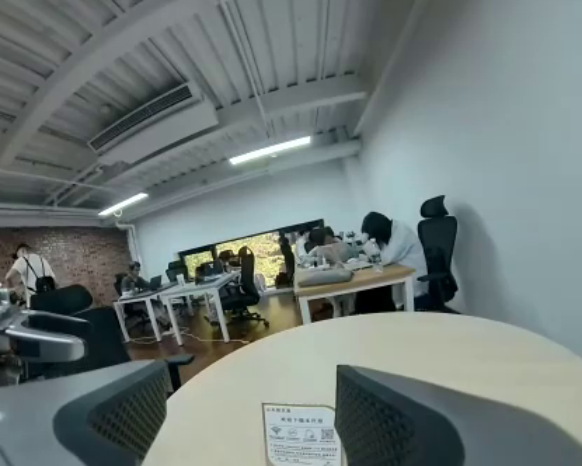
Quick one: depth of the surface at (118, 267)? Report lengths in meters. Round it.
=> about 3.81 m
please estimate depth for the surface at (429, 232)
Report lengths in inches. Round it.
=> about 70 in
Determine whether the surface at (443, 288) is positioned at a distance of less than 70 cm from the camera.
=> no
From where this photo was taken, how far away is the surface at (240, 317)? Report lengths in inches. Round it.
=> about 111 in
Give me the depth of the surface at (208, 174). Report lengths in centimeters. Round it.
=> about 399 cm
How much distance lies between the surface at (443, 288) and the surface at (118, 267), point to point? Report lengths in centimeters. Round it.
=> about 560 cm
